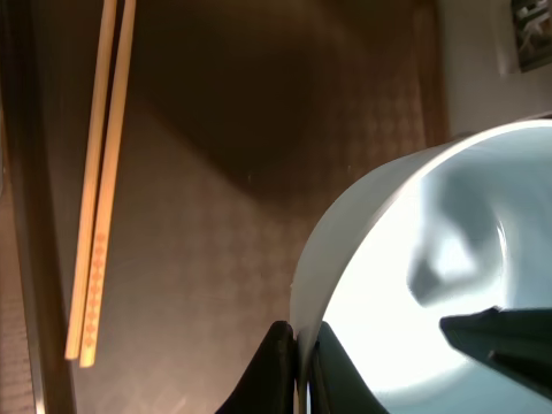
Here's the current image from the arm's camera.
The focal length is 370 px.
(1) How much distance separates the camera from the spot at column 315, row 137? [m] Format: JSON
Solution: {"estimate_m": 0.272}
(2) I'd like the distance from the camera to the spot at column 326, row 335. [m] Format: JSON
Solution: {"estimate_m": 0.081}
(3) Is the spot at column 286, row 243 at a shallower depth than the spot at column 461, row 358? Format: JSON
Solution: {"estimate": false}
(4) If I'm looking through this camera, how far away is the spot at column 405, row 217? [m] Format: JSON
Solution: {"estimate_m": 0.127}
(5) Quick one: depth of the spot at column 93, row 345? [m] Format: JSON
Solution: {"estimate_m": 0.213}
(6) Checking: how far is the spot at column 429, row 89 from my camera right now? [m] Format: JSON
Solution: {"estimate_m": 0.313}
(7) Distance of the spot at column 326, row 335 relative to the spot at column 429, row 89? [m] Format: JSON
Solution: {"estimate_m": 0.292}
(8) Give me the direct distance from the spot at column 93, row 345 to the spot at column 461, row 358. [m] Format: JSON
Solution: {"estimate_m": 0.189}
